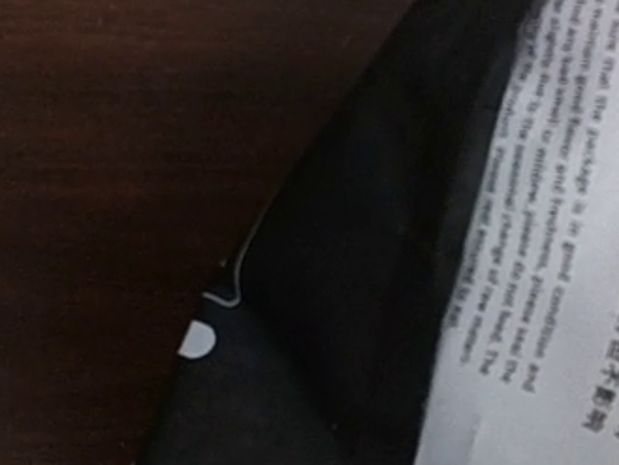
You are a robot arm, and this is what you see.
[request] How do pixel (362, 17) and pixel (175, 458) compare, which is closer to the camera?
[reply] The nearer one is pixel (175, 458).
[request] Based on this photo, what's the distance between pixel (362, 17) and pixel (66, 196) (inches)?
[reply] Roughly 3.8 inches.
[request] Is pixel (234, 181) out past 3.7 inches from the camera?
[reply] Yes
[request] Tell me the distance from the viewpoint to pixel (66, 196). Use inches.
[reply] The camera is 6.1 inches from pixel (66, 196).
[request] How far away does pixel (204, 153) sit from the point where this was shot (inches)?
[reply] It's 6.5 inches away.
[request] Work out how far pixel (243, 112) is from the camera's viewpoint. Use inches.
[reply] Estimated at 6.6 inches.
[request] Depth estimate for pixel (44, 447), please. Use inches.
[reply] I'd estimate 5.8 inches.
